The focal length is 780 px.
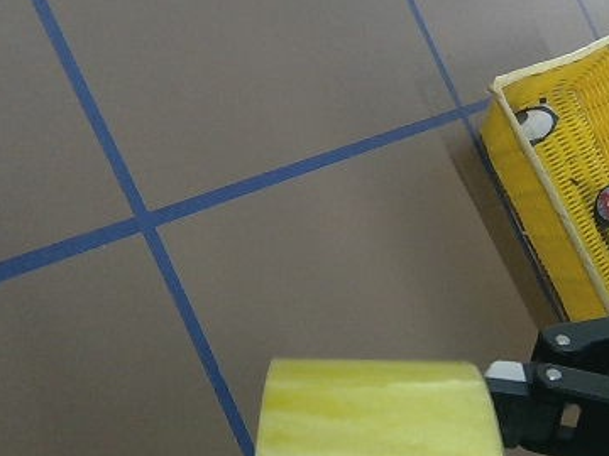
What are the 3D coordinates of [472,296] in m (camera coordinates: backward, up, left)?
(-0.673, -0.059, -0.145)

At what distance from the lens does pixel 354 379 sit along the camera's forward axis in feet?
0.569

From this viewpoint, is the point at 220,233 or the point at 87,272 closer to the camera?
the point at 87,272

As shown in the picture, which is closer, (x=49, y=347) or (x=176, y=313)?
(x=49, y=347)

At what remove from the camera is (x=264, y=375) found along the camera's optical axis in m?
0.500

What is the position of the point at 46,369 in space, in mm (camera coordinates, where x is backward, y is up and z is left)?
(-409, -73, 133)

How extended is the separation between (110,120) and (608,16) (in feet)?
2.803

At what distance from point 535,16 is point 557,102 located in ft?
0.430

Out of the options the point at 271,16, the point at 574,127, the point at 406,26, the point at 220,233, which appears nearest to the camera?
the point at 220,233

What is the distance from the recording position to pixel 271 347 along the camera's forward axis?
51.2 cm

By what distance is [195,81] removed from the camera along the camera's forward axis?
0.542 m

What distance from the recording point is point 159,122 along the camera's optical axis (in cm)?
51.0

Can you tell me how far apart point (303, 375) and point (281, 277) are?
36.1 cm

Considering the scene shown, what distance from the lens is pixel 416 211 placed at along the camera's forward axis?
2.170 ft

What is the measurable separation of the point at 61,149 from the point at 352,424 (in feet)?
1.123

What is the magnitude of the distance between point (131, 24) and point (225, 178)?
4.66 inches

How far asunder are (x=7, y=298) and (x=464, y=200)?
1.417 ft

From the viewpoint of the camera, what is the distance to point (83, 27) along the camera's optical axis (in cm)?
49.4

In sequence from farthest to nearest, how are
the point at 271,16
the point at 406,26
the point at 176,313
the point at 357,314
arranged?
the point at 406,26, the point at 271,16, the point at 357,314, the point at 176,313

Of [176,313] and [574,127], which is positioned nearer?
[176,313]

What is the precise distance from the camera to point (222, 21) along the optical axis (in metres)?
0.578

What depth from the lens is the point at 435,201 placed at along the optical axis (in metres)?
0.682

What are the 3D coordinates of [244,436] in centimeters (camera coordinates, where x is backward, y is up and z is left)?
(-47.5, -12.6, 3.6)
